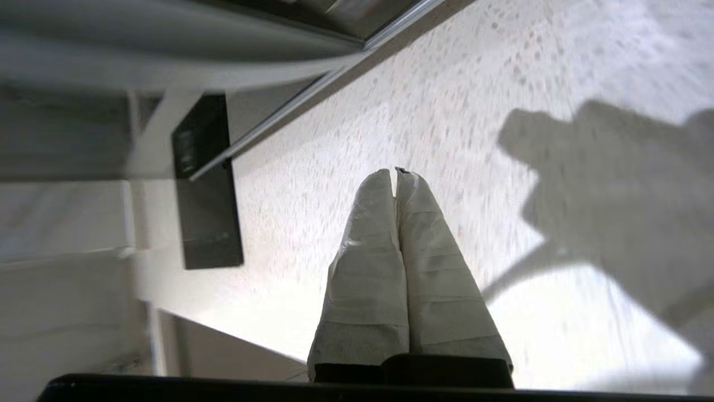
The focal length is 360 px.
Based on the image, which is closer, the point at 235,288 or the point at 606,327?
the point at 606,327

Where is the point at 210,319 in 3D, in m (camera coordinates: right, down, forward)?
(-0.248, 0.195, 0.598)

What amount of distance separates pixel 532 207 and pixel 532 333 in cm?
5.8

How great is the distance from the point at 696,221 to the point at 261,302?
0.383 m

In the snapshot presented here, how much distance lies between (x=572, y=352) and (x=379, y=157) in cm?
14.6

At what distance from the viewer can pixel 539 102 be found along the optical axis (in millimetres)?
150

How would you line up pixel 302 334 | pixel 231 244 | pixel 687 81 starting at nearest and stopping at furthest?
pixel 687 81 → pixel 302 334 → pixel 231 244

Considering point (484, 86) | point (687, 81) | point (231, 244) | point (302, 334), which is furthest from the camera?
point (231, 244)

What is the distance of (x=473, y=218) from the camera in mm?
181

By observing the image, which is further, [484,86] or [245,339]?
[245,339]

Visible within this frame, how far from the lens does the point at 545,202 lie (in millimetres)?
152

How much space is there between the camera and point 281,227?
0.349 m

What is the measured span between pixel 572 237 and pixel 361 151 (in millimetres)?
140

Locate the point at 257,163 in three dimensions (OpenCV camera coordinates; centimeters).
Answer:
(-10.6, -4.1, 37.6)

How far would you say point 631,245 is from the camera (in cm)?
12.9

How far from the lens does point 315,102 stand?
28.1 cm

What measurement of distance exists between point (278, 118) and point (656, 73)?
0.269 meters

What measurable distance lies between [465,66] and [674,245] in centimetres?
11.4

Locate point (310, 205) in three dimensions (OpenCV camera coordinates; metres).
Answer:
(-0.040, 0.002, 0.302)

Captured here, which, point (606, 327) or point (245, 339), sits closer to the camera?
point (606, 327)

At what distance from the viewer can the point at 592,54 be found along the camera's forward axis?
0.133 metres

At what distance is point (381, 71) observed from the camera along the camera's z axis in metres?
0.222

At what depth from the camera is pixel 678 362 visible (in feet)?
0.398
